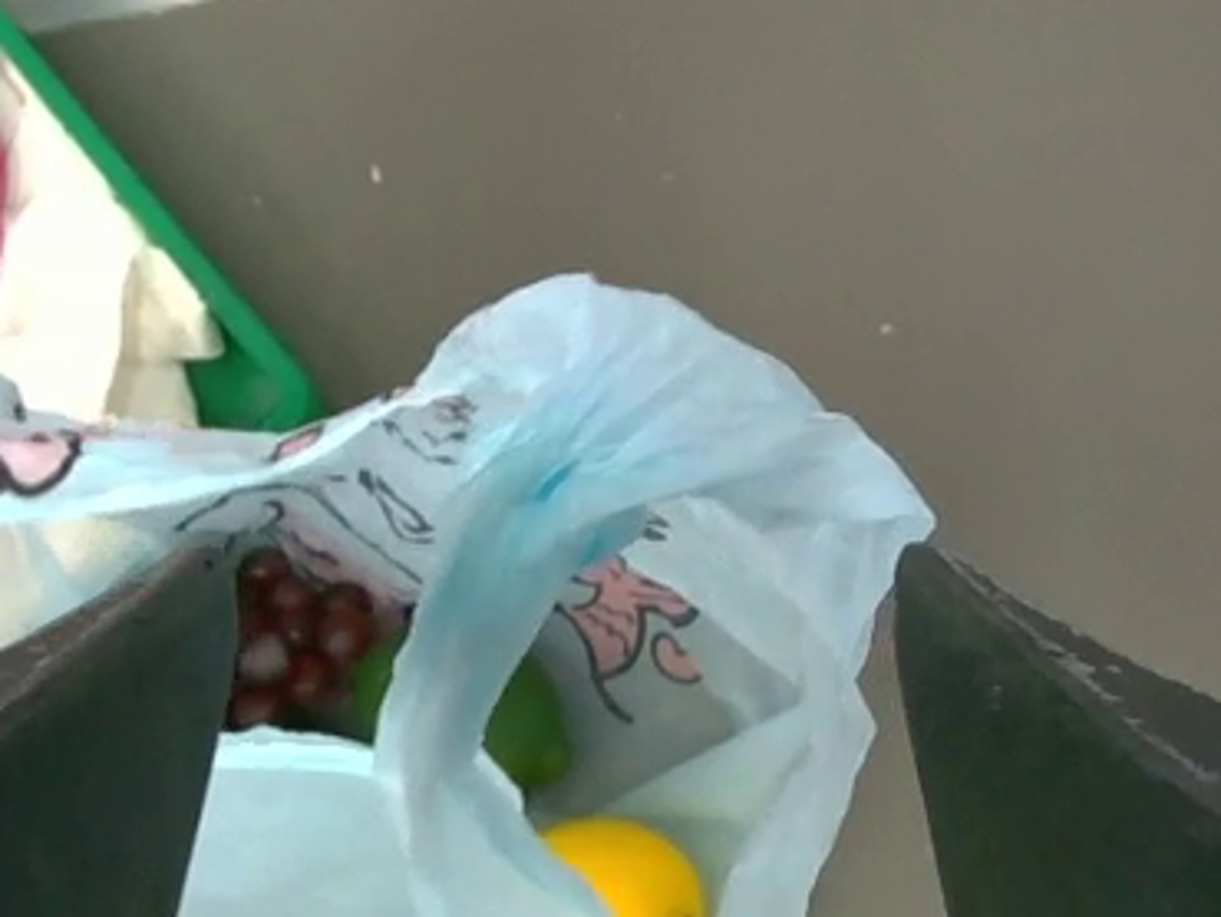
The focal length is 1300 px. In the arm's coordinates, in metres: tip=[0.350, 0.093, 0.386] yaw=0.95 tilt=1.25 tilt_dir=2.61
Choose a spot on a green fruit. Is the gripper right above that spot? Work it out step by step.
Green fruit: pixel (523, 724)
Where the gripper would land: (832, 798)
Gap right in the picture ≈ -0.106 m
Gap up in the picture ≈ 0.025 m
Picture right, in the arm's axes = (cos(yaw), sin(yaw)) = (cos(0.95), sin(0.95)) = (0.582, 0.813)
Picture up, in the arm's axes = (-sin(yaw), cos(yaw)) = (-0.813, 0.582)
Move = gap right · picture right + gap up · picture up = -0.106 · (0.582, 0.813) + 0.025 · (-0.813, 0.582) = (-0.082, -0.072) m
Goal = tip + move = (0.350, 0.093) + (-0.082, -0.072) = (0.268, 0.021) m
Distance to move = √((-0.082)² + (-0.072)²) = 0.109 m
Lined up (within 0.02 m)? 0.109 ≥ 0.02, so no
